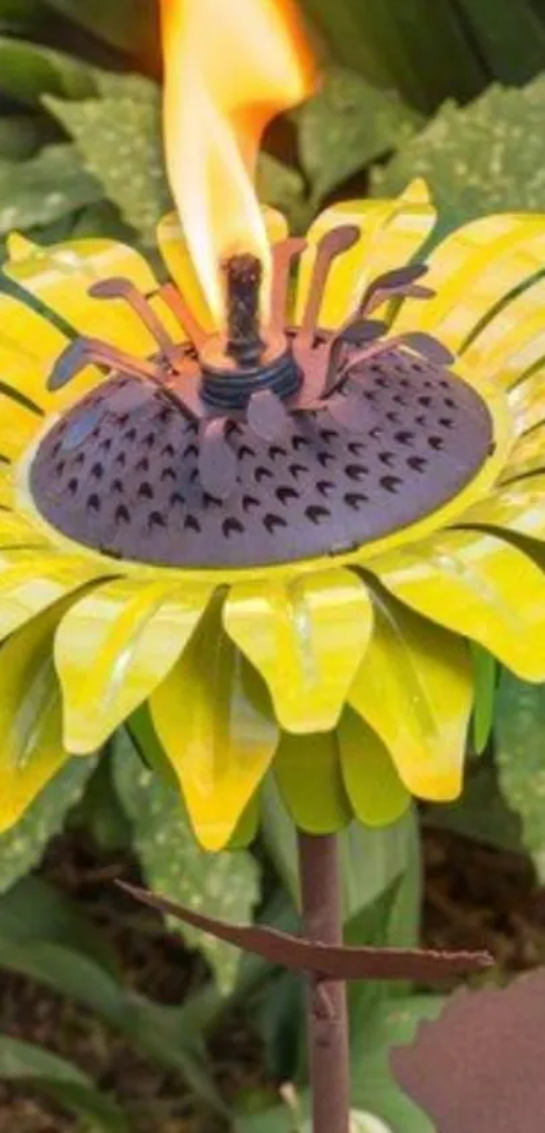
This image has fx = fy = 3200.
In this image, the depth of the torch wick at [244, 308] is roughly 80.2 cm.
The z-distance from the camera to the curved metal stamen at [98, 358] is 80.0 cm.
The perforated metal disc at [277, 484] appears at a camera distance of 79.2 cm.
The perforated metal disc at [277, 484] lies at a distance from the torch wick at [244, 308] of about 4.6 cm.
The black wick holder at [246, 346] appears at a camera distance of 80.4 cm.
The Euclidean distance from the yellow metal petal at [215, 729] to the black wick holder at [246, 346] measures 10.0 cm.
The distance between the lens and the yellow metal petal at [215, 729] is 77.1 cm.
